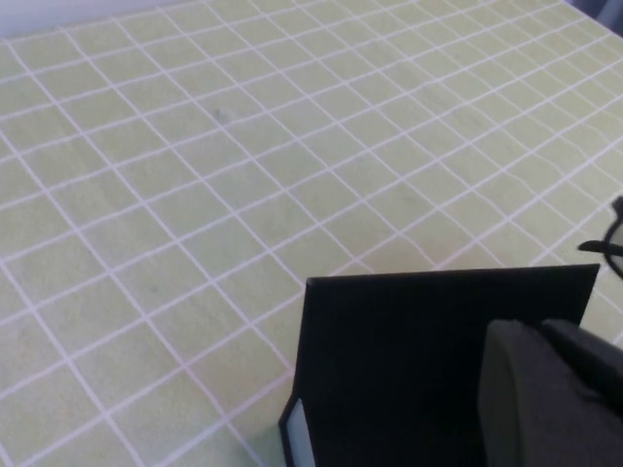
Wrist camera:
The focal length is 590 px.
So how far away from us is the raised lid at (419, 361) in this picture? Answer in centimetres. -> 32.0
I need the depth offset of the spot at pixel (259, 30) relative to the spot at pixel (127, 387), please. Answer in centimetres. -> 26.4
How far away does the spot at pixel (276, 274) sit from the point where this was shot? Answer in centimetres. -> 40.4
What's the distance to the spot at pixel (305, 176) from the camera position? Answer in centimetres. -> 47.1
